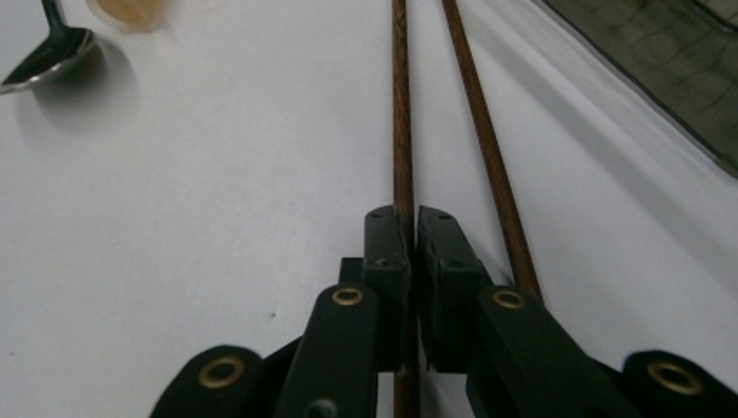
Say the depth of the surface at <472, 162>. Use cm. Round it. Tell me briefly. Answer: I'd estimate 12cm.
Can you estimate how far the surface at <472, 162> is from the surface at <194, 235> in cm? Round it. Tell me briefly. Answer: Approximately 9cm.
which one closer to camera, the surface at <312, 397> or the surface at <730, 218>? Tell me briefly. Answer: Closer: the surface at <312, 397>
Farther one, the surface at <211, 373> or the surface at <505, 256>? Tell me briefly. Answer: The surface at <505, 256>.
